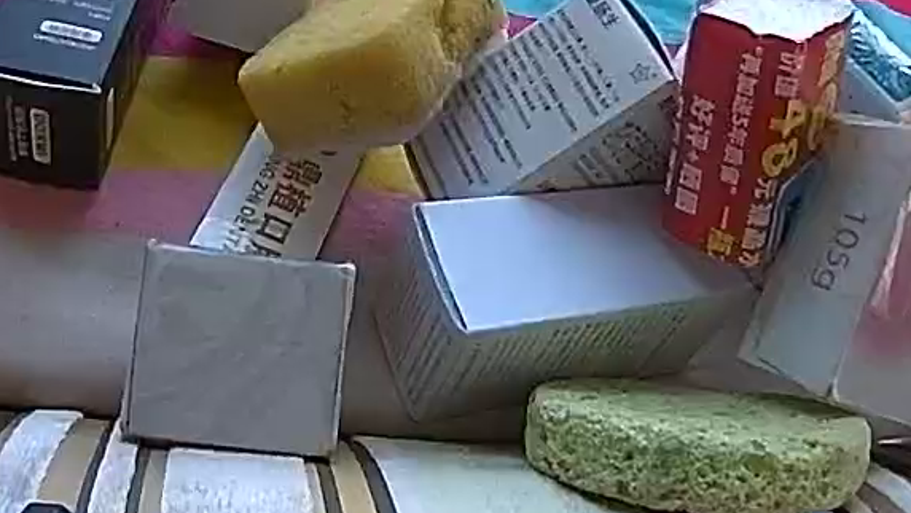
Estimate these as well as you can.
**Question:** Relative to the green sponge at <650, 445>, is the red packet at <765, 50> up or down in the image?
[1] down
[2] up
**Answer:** [2] up

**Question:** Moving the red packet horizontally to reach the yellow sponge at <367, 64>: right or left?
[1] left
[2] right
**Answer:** [1] left

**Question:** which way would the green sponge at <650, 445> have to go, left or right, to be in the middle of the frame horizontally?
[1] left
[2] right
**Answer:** [1] left

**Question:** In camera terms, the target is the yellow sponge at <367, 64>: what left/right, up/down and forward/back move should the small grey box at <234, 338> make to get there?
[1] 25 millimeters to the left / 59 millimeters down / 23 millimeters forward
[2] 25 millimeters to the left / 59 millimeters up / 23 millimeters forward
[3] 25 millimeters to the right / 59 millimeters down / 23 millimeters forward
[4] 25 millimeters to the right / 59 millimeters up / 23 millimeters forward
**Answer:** [4] 25 millimeters to the right / 59 millimeters up / 23 millimeters forward

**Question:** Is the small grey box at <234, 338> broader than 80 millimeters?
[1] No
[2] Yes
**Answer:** [1] No

